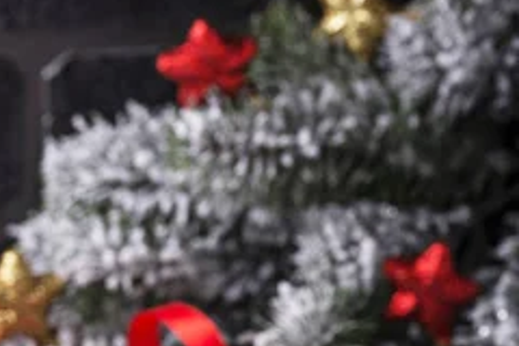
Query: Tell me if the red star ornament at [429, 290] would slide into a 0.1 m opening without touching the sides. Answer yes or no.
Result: yes
